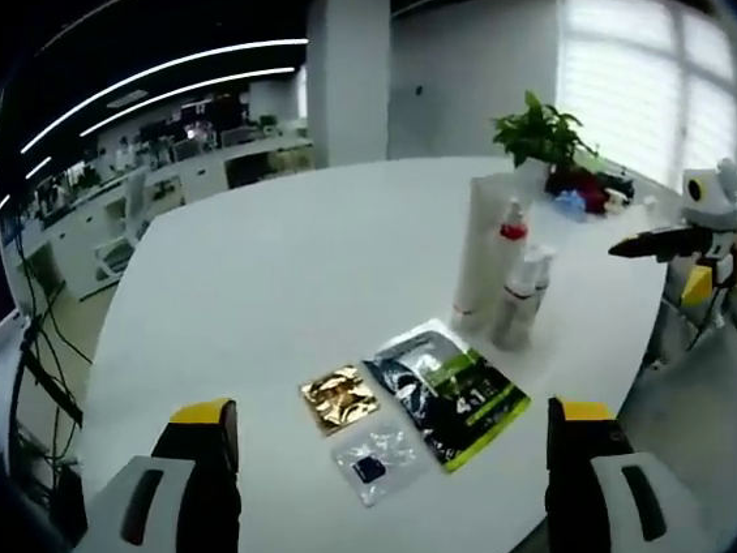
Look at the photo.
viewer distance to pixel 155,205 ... 277.5 cm
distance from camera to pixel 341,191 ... 81.2 cm
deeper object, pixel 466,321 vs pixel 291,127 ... pixel 291,127
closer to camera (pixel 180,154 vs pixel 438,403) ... pixel 438,403
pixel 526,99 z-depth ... 77.2 cm
